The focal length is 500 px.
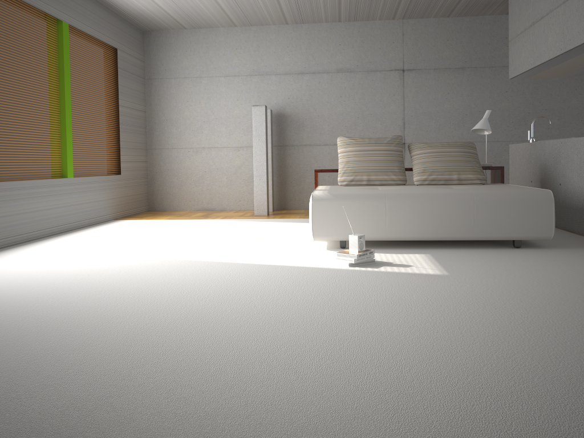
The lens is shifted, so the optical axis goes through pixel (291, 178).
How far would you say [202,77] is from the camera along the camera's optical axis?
8.71 m

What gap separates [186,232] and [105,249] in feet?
3.97

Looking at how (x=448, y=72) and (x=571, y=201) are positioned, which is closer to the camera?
(x=571, y=201)

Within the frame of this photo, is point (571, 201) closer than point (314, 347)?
No

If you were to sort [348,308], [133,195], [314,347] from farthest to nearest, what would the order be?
1. [133,195]
2. [348,308]
3. [314,347]

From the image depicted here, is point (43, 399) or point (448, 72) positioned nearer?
point (43, 399)

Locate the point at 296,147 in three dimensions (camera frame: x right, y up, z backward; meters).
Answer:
(0.07, 0.52, -8.59)

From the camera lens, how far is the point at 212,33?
341 inches

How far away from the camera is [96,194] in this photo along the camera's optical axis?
6.99m

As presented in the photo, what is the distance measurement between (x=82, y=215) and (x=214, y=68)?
136 inches

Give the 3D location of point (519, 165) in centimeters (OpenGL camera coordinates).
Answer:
(315, 19, -698)

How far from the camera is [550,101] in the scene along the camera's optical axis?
8.17 meters

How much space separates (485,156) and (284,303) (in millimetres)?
6388

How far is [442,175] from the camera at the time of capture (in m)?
5.62

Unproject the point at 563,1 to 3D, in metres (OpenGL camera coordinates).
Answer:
(2.99, 1.95, -5.56)

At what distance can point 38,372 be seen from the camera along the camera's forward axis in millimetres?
1975

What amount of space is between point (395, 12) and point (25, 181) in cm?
581

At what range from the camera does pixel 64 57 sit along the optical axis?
245 inches

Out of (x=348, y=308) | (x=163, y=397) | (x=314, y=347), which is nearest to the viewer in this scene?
(x=163, y=397)

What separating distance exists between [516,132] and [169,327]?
24.0 ft

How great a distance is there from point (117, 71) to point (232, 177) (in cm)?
252

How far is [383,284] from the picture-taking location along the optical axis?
10.8ft

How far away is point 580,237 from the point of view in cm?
506
